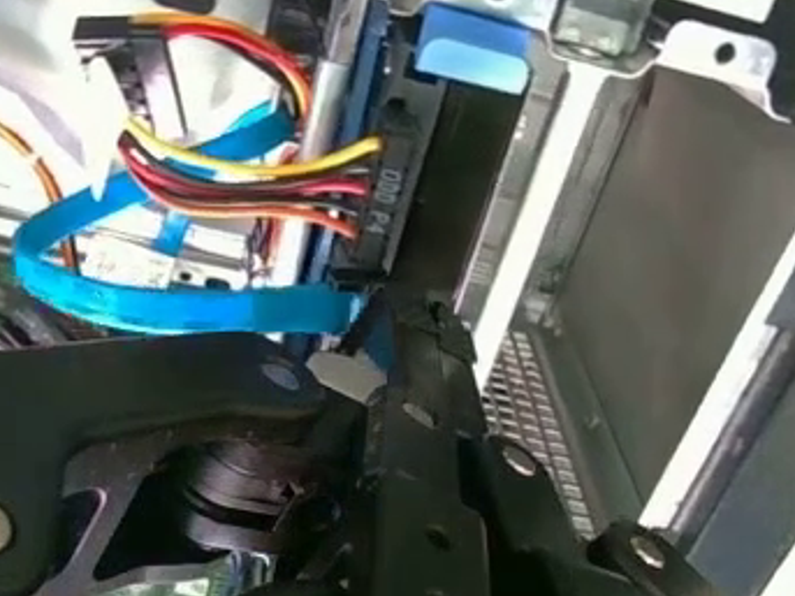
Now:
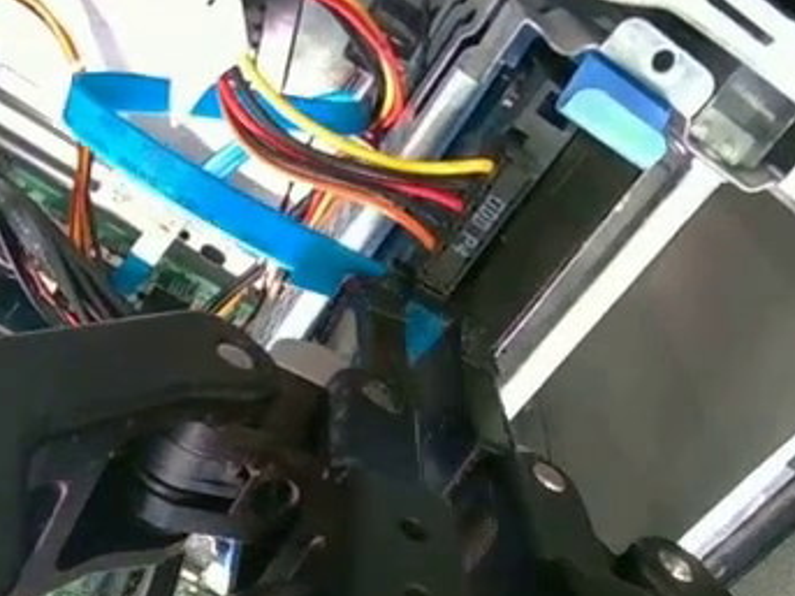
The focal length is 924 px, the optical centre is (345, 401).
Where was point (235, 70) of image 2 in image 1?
[127, 135]
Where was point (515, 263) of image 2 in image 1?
[442, 218]
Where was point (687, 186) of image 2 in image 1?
[574, 92]
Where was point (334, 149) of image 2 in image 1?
[237, 176]
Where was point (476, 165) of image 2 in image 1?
[365, 146]
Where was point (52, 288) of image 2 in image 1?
hidden
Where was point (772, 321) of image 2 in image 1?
[744, 177]
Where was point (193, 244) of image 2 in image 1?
[195, 282]
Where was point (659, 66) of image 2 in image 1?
out of view
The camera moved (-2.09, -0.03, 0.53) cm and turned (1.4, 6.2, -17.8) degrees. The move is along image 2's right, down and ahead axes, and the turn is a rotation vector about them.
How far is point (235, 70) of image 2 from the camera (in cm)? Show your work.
In image 1: (127, 135)
Lens distortion: small
Without the rotation = (127, 135) rotated by (-1.4, -6.2, 17.8) degrees = (114, 82)
Disparity in x = 114 − 235 = -121 px
Pixels from centre = 114 − 345 = -231 px
Depth = (focal length × move right − pixels from centre × move ahead) / disparity = (924 × (-2.09) − (-231) × 0.53) / (-121) = (-1931.16 − (-122.43)) / (-121) = -1808.73 / (-121) = 14.9 cm
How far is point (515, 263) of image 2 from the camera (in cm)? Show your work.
In image 1: (442, 218)
Lens distortion: small
Without the rotation = (442, 218) rotated by (-1.4, -6.2, 17.8) degrees = (390, 265)
Disparity in x = 390 − 515 = -125 px
Pixels from centre = 390 − 345 = 45 px
Depth = (focal length × move right − pixels from centre × move ahead) / disparity = (924 × (-2.09) − 45 × 0.53) / (-125) = (-1931.16 − 23.85) / (-125) = -1955.01 / (-125) = 15.6 cm
